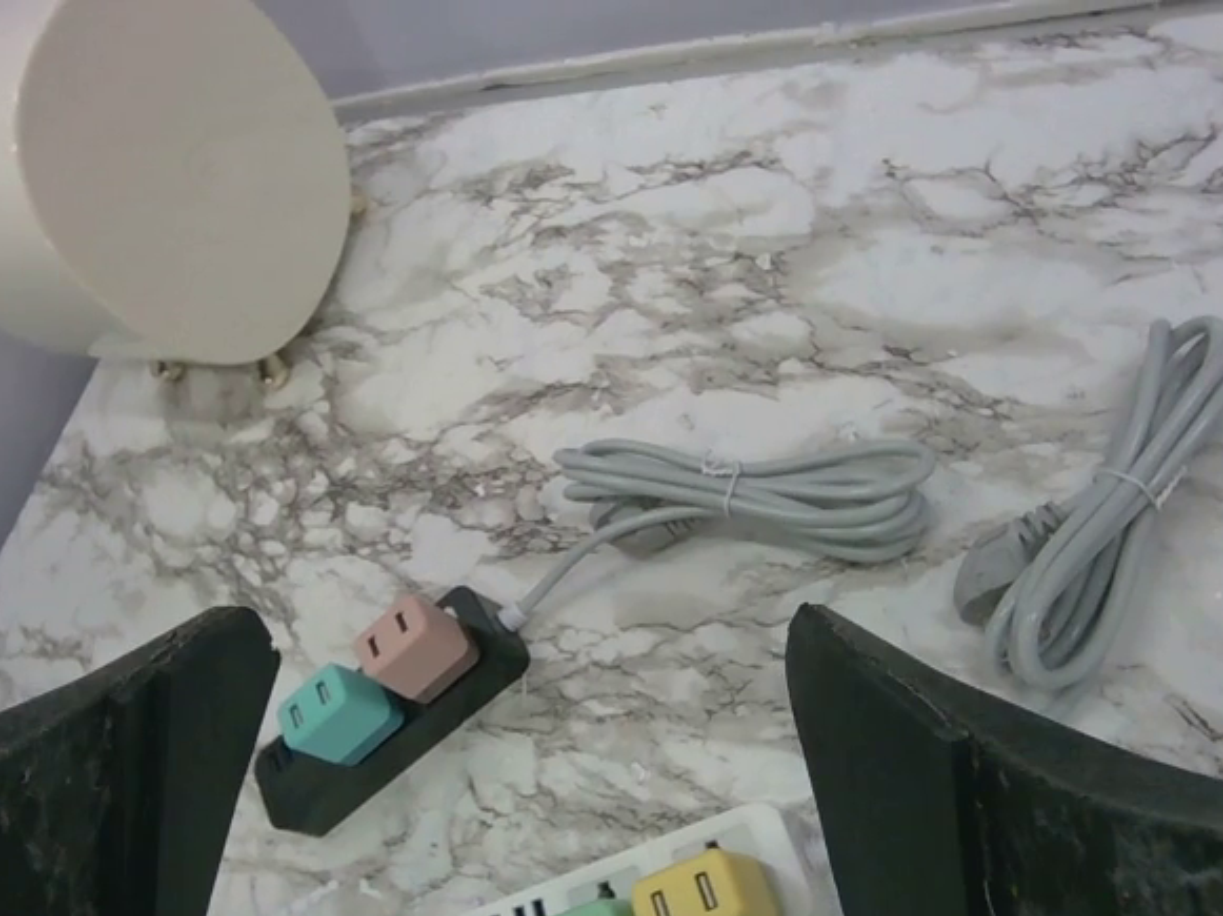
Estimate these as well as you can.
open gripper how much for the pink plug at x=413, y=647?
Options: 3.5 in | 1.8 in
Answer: 1.8 in
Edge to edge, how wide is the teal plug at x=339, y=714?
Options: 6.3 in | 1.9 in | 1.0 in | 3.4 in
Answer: 1.9 in
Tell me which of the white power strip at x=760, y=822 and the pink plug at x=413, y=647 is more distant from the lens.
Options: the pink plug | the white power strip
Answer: the pink plug
